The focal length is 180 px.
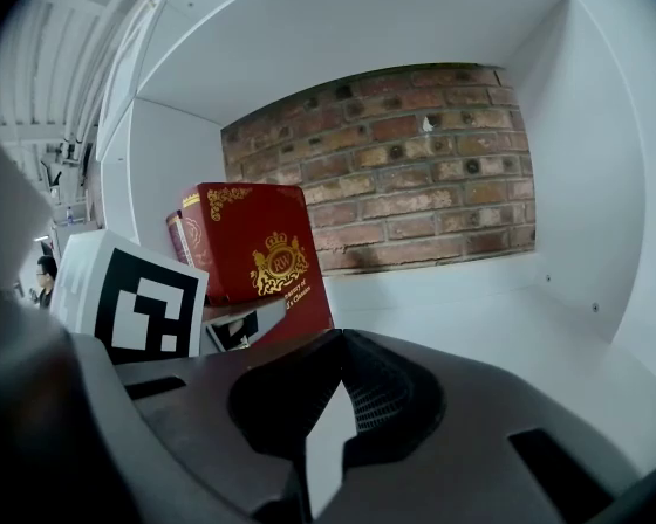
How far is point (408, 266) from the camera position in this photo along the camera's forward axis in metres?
0.413

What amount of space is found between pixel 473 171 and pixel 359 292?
391mm

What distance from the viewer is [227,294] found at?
158 mm

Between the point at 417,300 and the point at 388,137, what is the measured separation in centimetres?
36.6

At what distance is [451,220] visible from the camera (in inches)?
13.74

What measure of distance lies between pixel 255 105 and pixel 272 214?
341 millimetres

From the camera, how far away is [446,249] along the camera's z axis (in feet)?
1.224

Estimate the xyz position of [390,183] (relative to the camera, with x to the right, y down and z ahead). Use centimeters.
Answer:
(14.2, -18.0, 36.4)

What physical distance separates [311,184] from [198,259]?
338mm

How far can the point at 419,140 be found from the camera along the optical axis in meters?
0.312

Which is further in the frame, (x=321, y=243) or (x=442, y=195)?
(x=321, y=243)

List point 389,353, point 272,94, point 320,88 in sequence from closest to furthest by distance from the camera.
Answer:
point 389,353 → point 272,94 → point 320,88

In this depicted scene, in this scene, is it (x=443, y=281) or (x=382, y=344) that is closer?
(x=382, y=344)

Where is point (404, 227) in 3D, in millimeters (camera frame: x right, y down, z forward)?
(180, -80, 387)

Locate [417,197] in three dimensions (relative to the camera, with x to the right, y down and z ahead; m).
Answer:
(0.204, -0.147, 0.356)

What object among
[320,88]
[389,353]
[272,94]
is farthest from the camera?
[320,88]

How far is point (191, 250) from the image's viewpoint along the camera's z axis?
0.155 metres

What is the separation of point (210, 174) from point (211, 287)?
1.091 ft

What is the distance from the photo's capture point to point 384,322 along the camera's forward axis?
34.9 cm

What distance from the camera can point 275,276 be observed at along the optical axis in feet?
0.659

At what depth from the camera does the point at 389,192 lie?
1.220ft

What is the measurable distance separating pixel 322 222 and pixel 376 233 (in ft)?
0.453

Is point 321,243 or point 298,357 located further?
point 321,243
